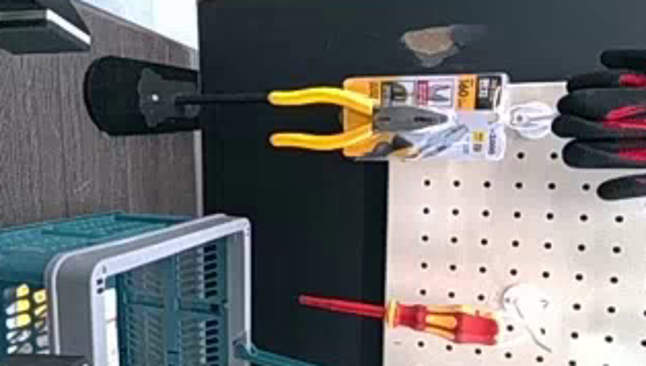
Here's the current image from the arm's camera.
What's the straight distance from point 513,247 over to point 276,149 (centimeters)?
29.6
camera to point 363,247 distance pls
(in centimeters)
53.9
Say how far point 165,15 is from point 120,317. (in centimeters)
176.1
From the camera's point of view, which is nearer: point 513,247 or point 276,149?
point 513,247
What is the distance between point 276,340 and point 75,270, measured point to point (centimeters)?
39.4
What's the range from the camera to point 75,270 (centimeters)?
22.9
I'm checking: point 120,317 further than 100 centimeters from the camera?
No
